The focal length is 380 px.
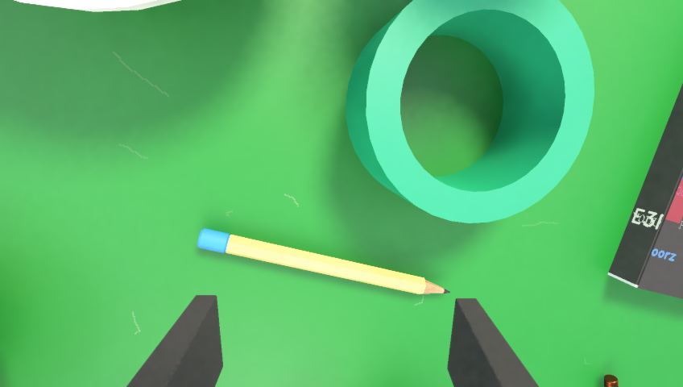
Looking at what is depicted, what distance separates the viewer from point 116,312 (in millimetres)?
202

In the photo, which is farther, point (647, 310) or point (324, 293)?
point (647, 310)

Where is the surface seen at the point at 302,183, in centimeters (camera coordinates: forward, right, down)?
(20.6, -2.1, -0.5)

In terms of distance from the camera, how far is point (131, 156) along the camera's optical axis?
190mm

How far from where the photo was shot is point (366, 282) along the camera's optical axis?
215 mm

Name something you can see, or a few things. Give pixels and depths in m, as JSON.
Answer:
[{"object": "pencil", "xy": [314, 262], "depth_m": 0.205}]

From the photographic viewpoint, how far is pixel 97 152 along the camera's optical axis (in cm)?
18.7

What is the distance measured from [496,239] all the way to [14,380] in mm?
276

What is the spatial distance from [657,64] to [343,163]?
0.197 metres

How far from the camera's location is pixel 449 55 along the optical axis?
0.206 m

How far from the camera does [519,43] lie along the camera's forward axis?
7.06 inches

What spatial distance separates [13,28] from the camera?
0.564 ft

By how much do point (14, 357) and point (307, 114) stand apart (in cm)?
19.7

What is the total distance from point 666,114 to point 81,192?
0.334 meters

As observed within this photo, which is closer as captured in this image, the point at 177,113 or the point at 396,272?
the point at 177,113

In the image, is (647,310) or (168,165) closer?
(168,165)

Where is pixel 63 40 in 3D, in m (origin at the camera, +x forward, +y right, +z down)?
(0.176, -0.128, -0.070)

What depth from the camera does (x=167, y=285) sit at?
0.670 ft
